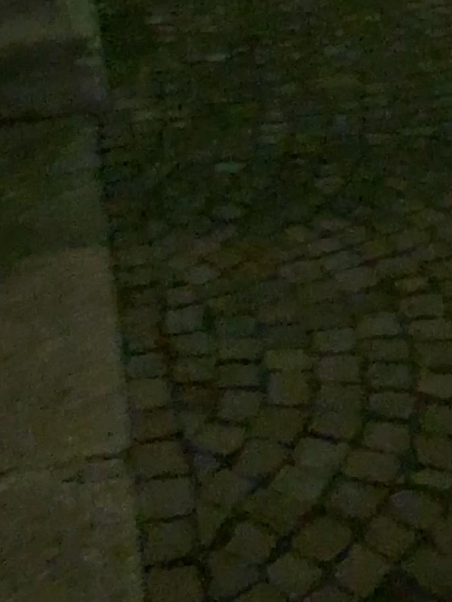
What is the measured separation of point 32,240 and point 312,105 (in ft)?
3.71

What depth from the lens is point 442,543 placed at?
1.85m

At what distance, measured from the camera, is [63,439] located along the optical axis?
6.93 ft

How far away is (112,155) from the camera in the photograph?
10.4 feet

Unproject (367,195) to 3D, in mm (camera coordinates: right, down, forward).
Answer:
(391, -293, 2904)

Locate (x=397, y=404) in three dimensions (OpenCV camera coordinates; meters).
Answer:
(0.35, 0.21, 2.17)

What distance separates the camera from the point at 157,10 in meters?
4.29

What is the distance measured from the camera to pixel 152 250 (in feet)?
8.91

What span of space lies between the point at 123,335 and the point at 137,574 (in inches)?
28.1

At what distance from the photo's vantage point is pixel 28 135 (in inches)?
130

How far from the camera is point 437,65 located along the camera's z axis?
3648 millimetres

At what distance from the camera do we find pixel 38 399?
2222 mm

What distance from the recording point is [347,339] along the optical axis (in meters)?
2.36

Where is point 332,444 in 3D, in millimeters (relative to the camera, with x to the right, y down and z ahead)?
(206, 277, 2070)
